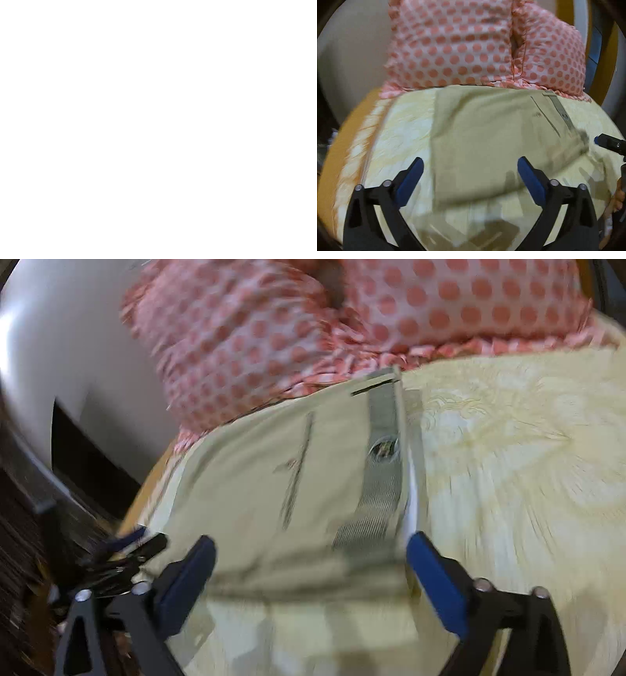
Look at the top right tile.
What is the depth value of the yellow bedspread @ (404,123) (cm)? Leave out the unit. 23.2
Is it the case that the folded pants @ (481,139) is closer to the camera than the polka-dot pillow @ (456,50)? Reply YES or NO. YES
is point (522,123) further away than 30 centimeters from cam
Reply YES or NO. NO
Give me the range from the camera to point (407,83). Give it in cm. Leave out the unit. 33.5
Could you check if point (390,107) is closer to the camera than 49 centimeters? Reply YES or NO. YES
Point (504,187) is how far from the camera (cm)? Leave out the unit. 14.0
